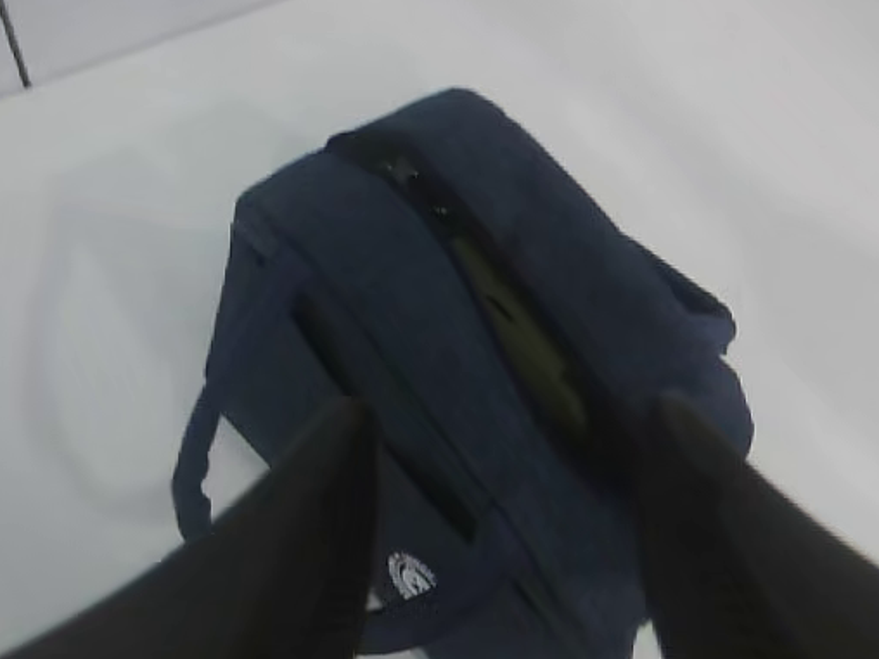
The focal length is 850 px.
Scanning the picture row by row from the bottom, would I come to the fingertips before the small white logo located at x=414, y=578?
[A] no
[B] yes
[A]
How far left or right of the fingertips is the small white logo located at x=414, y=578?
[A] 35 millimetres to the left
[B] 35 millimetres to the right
[A]
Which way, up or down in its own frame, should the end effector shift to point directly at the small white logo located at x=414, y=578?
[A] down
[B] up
[A]
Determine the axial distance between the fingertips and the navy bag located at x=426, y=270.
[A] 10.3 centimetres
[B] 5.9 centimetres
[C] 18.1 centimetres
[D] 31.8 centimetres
[C]
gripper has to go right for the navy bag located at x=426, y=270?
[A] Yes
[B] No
[B]
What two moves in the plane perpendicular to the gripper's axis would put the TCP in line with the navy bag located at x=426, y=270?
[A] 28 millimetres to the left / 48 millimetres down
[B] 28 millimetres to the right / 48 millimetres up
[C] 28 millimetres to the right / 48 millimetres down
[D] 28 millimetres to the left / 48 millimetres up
[A]
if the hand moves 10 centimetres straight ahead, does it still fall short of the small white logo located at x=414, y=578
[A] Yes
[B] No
[A]
